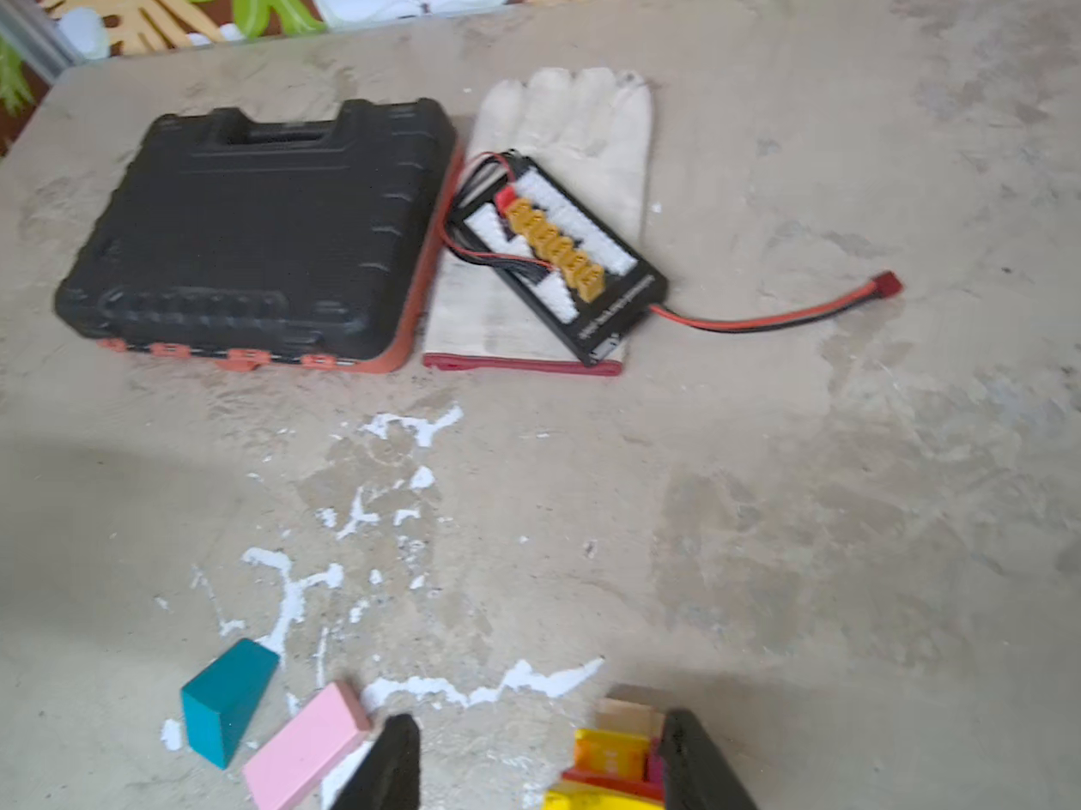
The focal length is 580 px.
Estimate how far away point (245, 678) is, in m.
0.316
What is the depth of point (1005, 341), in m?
0.311
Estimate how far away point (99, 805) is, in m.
0.321
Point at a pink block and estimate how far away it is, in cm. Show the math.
Position in the image: (326, 728)
Opposite edges: (282, 729), (326, 774)
Size in pixels = sqrt((326 - 282)^2 + (774 - 729)^2) = 63 px
Physical size ≈ 3.2 cm
Depth = focal length * physical size / size in pixels = 580 * 3.2 / 63 = 29.5 cm
